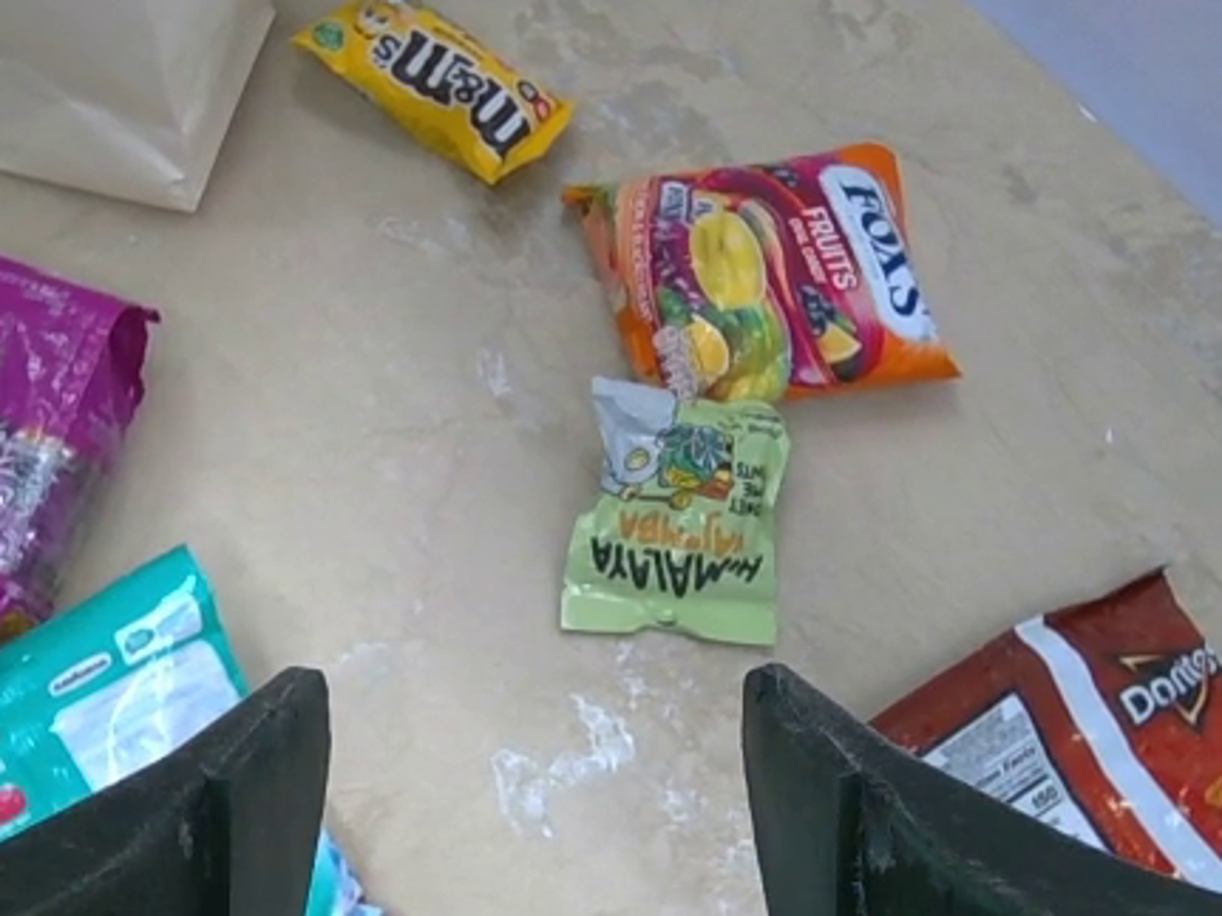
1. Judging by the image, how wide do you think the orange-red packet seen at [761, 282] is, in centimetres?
13.0 centimetres
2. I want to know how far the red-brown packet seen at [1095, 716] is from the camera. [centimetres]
44.8 centimetres
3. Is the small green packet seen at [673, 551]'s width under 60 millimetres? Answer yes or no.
no
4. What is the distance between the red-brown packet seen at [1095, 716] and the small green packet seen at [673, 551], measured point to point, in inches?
7.2 inches
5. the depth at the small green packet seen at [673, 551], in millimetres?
446 millimetres
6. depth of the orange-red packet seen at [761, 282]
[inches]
18.4 inches
